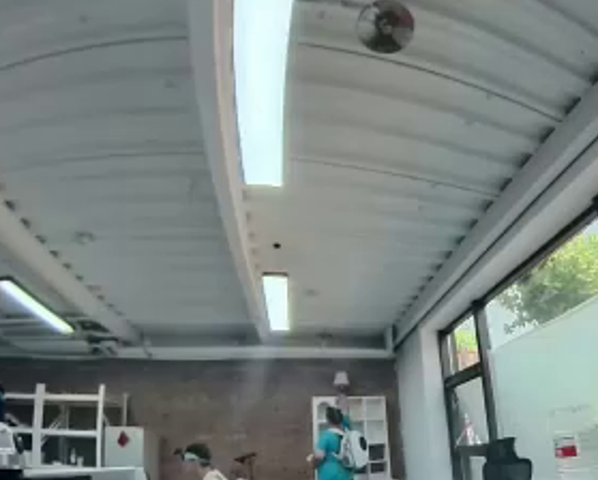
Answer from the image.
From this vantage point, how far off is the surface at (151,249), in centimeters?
Roughly 341.3 centimeters from the viewpoint.
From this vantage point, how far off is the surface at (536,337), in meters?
About 2.126 meters from the camera.
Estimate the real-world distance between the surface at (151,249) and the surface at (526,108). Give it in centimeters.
Just about 335.3 centimeters.
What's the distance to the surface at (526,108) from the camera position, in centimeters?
Roughly 174.3 centimeters from the viewpoint.
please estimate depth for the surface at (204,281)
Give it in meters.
Estimated at 3.920 meters.
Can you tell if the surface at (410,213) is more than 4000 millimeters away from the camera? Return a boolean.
false
